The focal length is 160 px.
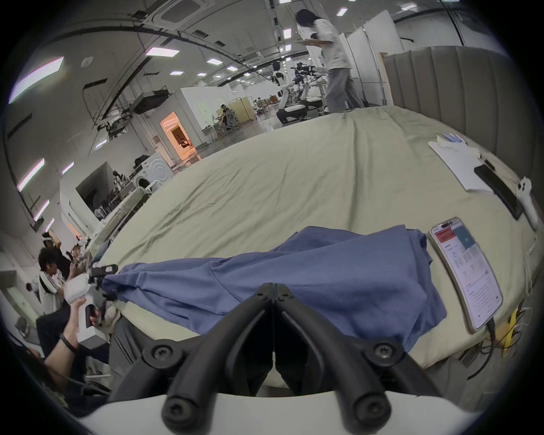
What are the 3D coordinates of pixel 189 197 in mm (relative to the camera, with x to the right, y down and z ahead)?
(-317, -78, 568)

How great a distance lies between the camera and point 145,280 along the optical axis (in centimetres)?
25.1

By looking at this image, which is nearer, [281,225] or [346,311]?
[346,311]

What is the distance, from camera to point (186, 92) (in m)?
5.119

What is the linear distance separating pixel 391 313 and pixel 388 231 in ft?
0.315

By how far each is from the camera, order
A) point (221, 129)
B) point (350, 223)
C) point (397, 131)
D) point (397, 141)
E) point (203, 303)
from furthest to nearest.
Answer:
1. point (221, 129)
2. point (397, 131)
3. point (397, 141)
4. point (350, 223)
5. point (203, 303)

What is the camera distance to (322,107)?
3790 millimetres

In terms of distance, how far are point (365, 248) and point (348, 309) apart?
2.67 inches

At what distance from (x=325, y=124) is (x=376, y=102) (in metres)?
3.274

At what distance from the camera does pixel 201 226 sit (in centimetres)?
37.2

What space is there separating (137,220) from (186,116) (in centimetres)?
741.7

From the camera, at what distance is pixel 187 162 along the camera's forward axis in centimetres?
558.9

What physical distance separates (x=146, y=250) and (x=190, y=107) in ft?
25.588

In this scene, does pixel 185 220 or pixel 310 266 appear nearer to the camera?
pixel 310 266

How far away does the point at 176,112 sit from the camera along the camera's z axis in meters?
5.520

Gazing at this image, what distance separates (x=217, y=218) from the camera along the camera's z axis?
0.369 meters

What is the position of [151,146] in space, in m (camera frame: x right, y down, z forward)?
(-5.708, -3.376, 5.747)

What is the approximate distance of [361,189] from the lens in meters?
0.261

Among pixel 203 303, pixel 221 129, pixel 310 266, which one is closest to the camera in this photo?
pixel 310 266

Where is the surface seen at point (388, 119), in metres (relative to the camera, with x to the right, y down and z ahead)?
(0.488, -0.410, 0.479)

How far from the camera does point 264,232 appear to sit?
273 millimetres

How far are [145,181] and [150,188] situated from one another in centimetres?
45.0

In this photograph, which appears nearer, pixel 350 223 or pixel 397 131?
pixel 350 223
